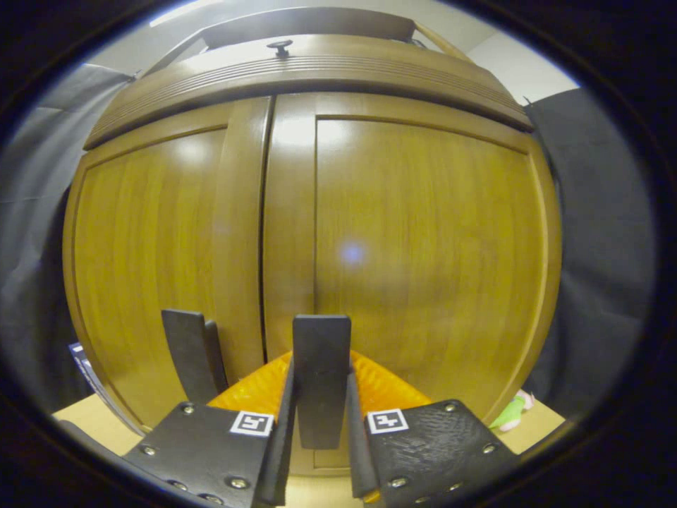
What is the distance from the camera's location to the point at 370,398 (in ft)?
0.267

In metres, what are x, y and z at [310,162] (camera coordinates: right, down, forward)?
(-0.018, -0.070, 0.140)

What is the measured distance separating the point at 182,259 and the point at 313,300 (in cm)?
10.3

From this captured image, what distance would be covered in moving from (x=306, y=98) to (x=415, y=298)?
0.193 m

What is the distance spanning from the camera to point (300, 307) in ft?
0.461

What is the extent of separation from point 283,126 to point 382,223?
0.108 meters

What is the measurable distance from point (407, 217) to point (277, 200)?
86mm

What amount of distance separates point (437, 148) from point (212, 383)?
251 millimetres

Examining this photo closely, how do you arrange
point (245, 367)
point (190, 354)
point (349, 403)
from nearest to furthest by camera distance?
point (349, 403), point (190, 354), point (245, 367)

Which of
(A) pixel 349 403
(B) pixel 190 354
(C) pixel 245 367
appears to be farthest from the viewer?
(C) pixel 245 367

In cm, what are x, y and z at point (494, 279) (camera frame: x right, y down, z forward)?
(12.5, 2.1, 14.8)

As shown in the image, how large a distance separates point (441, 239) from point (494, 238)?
0.052 meters

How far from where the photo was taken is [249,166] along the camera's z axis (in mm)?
140

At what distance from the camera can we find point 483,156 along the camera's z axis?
14.7 centimetres

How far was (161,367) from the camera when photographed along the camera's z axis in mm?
135

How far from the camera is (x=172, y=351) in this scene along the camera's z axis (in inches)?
4.27

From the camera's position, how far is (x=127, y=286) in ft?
0.436

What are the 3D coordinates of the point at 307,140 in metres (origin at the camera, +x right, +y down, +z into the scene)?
(-0.020, -0.090, 0.140)

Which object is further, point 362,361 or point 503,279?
point 503,279

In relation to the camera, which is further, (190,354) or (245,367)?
(245,367)

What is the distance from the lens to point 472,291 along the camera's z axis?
0.147 m

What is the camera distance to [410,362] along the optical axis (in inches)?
5.74

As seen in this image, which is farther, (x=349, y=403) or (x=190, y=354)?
(x=190, y=354)
